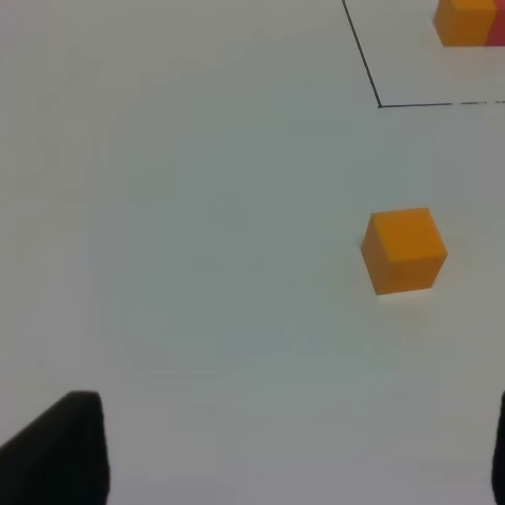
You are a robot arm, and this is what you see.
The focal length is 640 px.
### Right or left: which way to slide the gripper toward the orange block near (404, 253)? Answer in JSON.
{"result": "right"}

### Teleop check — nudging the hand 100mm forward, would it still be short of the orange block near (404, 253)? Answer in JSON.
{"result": true}

